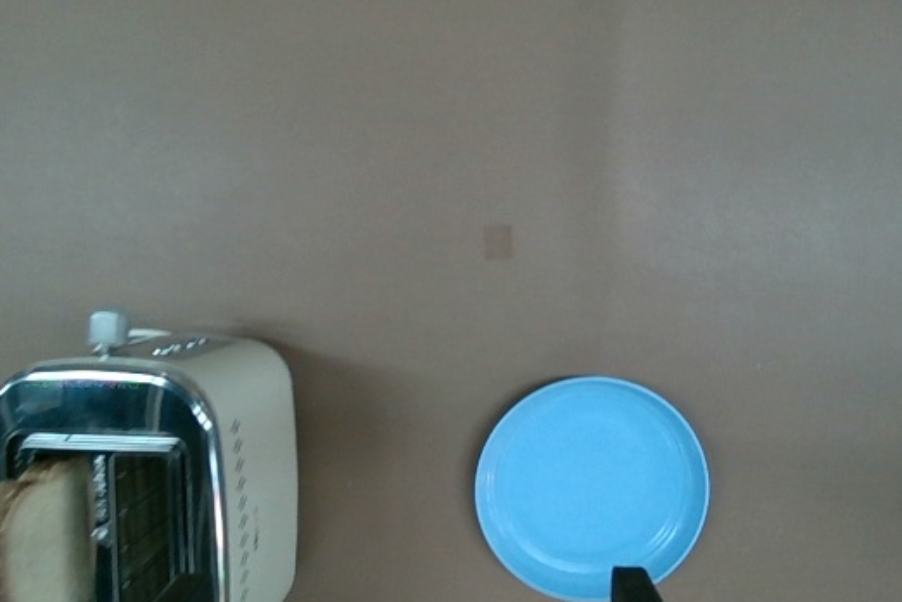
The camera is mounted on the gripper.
Name the object, the bread slice seen at (30, 542) or the toaster seen at (180, 417), that is closer to the gripper's fingertips.
=> the toaster
Can you tell me which way the gripper should slide sideways to avoid the blue plate seen at (590, 486)?
=> left
Camera-relative depth: does the bread slice seen at (30, 542) move closer or farther to get to the blue plate seen at (590, 486)?
=> farther
